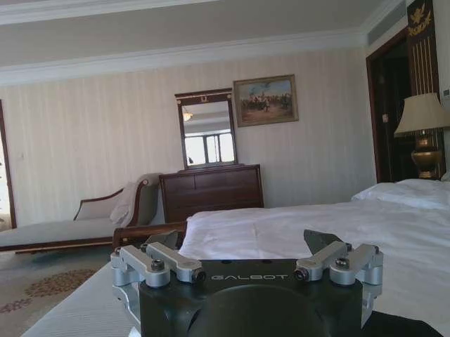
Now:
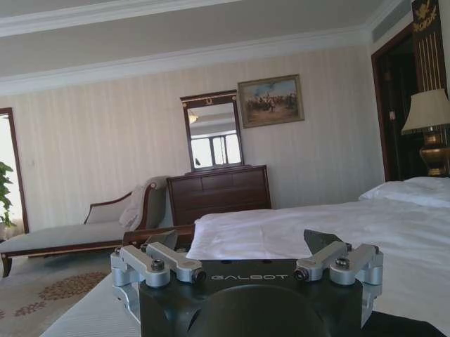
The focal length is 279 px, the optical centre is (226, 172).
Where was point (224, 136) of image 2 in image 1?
[218, 135]
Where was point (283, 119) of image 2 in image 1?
[277, 118]
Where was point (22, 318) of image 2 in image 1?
[7, 315]
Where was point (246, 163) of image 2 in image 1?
[239, 162]
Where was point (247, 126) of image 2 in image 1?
[241, 125]
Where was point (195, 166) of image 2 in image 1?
[188, 163]
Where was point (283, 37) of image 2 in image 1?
[280, 37]
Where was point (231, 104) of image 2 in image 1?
[226, 102]
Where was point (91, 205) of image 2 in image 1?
[82, 201]
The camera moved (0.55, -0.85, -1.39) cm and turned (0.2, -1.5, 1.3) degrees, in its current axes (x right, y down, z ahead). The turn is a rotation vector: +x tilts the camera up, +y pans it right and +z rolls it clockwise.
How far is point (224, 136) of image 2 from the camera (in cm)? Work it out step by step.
Same point in image 1: (218, 135)
Lens distortion: small
With the camera's turn undone = (218, 135) rotated by (-0.2, 1.5, -1.3) degrees = (224, 136)
Shift in x = 224 - 224 = 0 px, too small to triangulate
Depth by eye ≈ 364.0 cm
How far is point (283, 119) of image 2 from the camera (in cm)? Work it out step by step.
Same point in image 1: (277, 118)
Lens distortion: small
With the camera's turn undone = (277, 118) rotated by (-0.2, 1.5, -1.3) degrees = (283, 118)
Shift in y = 118 - 119 = -1 px, too small to triangulate
Depth by eye ≈ 364.3 cm
